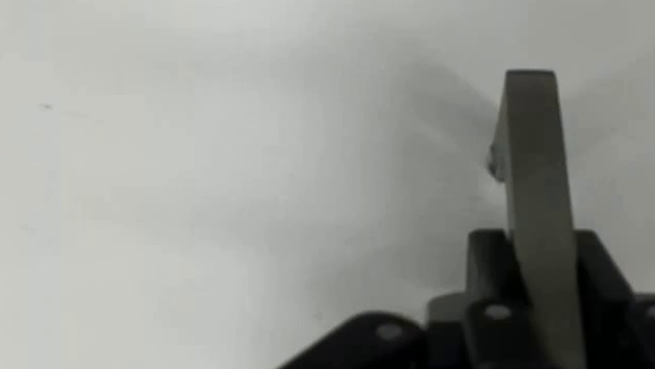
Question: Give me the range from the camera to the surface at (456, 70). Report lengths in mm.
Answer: about 209 mm

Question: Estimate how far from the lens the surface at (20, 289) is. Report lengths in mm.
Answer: about 191 mm

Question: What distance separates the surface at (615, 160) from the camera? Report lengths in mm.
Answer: about 192 mm

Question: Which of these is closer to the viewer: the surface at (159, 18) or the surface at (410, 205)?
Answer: the surface at (410, 205)

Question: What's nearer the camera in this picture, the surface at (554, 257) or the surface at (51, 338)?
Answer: the surface at (554, 257)

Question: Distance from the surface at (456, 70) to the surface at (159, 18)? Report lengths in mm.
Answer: about 87 mm

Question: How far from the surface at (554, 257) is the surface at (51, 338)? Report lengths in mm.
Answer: about 117 mm

